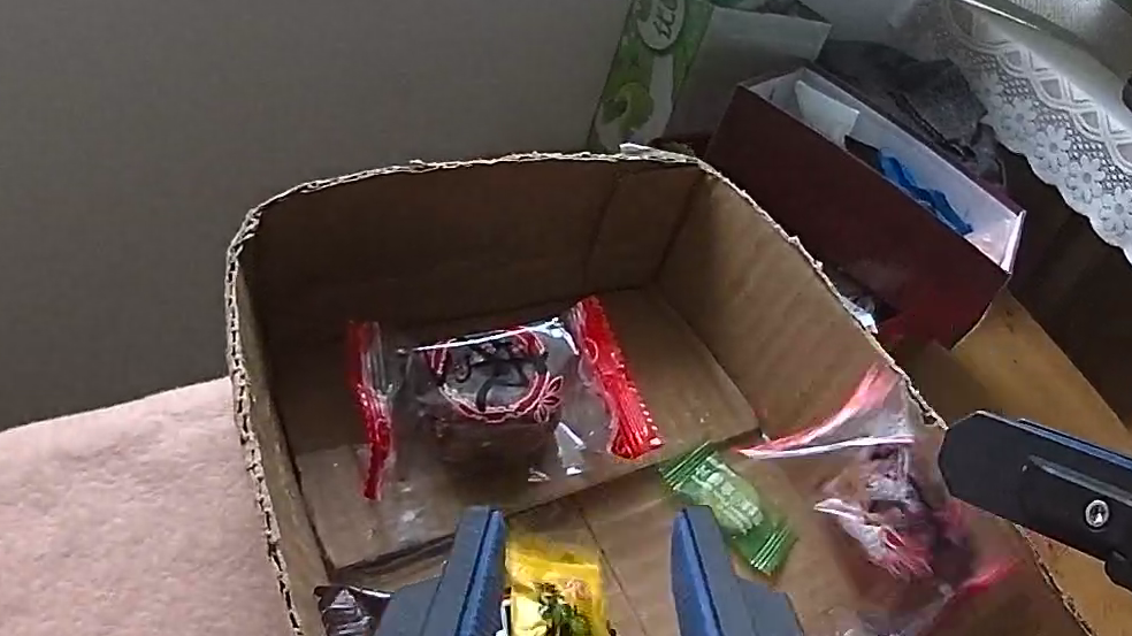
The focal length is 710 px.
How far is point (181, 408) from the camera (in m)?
0.196
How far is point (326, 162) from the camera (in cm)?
65.1
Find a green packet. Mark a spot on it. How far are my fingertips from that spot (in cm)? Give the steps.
Where the fingertips would meet: pixel (586, 529), depth ≈ 13.1 cm
Green packet: pixel (701, 475), depth ≈ 22.5 cm
Ahead = object depth - fingertip depth = 22.5 - 13.1 = 9.4 cm
Right of the fingertips ≈ 3.7 cm
Down from the fingertips ≈ 0.8 cm
Distance = √(ahead² + right² + down²) = √(9.4² + 3.7² + 0.8²) = 10.1 cm
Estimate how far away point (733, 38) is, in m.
0.657
